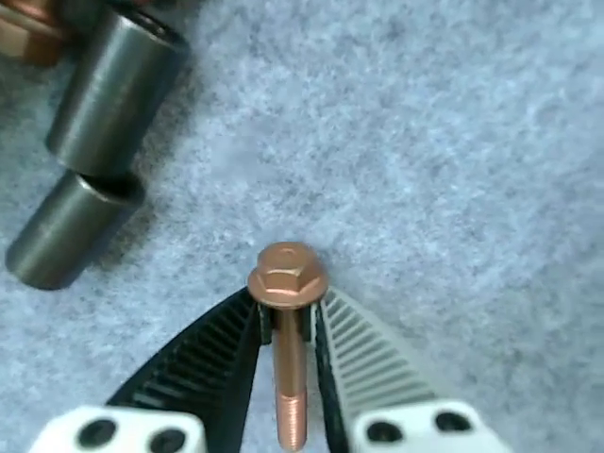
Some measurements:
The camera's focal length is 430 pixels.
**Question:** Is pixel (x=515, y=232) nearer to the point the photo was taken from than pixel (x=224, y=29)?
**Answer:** no

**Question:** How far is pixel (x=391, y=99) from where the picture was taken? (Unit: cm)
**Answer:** 10 centimetres

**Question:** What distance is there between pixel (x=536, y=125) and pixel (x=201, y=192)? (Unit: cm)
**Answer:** 8 centimetres

